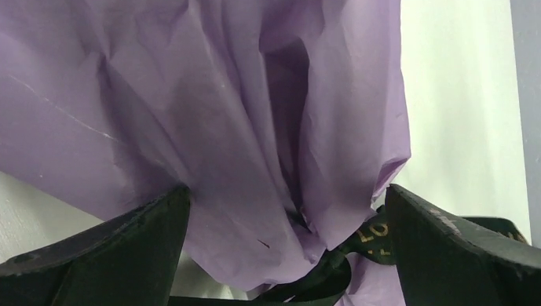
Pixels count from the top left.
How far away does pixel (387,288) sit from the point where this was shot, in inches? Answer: Roughly 7.5in
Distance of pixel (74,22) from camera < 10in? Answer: Yes
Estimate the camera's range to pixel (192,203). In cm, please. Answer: Roughly 15.0cm
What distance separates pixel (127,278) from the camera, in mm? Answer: Roughly 94mm
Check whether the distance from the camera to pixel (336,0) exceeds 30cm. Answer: No
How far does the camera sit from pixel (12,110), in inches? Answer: Roughly 4.7in
